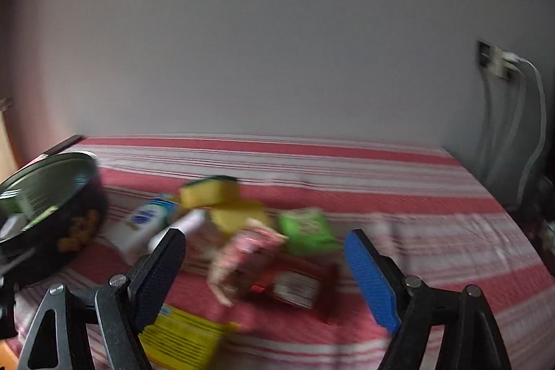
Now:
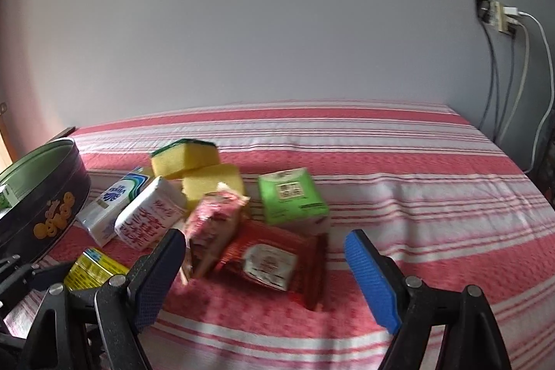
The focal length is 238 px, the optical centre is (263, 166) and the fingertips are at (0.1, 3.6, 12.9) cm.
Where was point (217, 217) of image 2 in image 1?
[260, 251]
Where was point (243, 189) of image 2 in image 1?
[269, 224]
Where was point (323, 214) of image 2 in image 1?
[335, 248]
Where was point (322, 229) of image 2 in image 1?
[334, 260]
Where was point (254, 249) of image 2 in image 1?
[283, 276]
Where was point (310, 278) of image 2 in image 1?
[326, 299]
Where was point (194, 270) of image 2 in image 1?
[236, 292]
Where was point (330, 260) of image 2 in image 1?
[341, 285]
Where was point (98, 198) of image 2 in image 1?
[126, 218]
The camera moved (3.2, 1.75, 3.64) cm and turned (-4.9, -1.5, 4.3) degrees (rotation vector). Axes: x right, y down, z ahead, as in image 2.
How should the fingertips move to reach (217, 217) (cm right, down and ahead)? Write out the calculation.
In image 1: (260, 251)
Lens distortion: small
Without the rotation = (260, 251) rotated by (4.9, 1.5, -4.3) degrees = (272, 228)
Parallax in x = 272 - 217 = 55 px
Pixels from centre = 272 - 263 = 9 px
Depth = (focal length · move right - pixels from centre · move ahead) / parallax = (238 · 3.2 - 9 · 3.64) / 55 = (761.6 - 32.76) / 55 = 728.84 / 55 = 13.3 cm
Right of the camera = (x - centre x) · depth / focal length = (217 - 263) · 13.3 / 238 = -2.6 cm
Down from the camera = (y - centre y) · depth / focal length = (217 - 166) · 13.3 / 238 = 2.9 cm
From the fingertips = (right, down, depth) - fingertips = (-2.6, 2.9, 13.3) - (0.1, 3.6, 12.9) = (-2.7, -0.7, 0.4) cm
Between the fingers? maybe
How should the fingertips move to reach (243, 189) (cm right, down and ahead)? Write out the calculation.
In image 1: (269, 224)
Lens distortion: small
Without the rotation = (269, 224) rotated by (4.9, 1.5, -4.3) degrees = (279, 202)
Parallax in x = 279 - 243 = 36 px
Pixels from centre = 279 - 263 = 16 px
Depth = (focal length · move right - pixels from centre · move ahead) / parallax = (238 · 3.2 - 16 · 3.64) / 36 = (761.6 - 58.24) / 36 = 703.36 / 36 = 19.5 cm
Right of the camera = (x - centre x) · depth / focal length = (243 - 263) · 19.5 / 238 = -1.6 cm
Down from the camera = (y - centre y) · depth / focal length = (189 - 166) · 19.5 / 238 = 1.9 cm
From the fingertips = (right, down, depth) - fingertips = (-1.6, 1.9, 19.5) - (0.1, 3.6, 12.9) = (-1.7, -1.7, 6.6) cm
Between the fingers? no
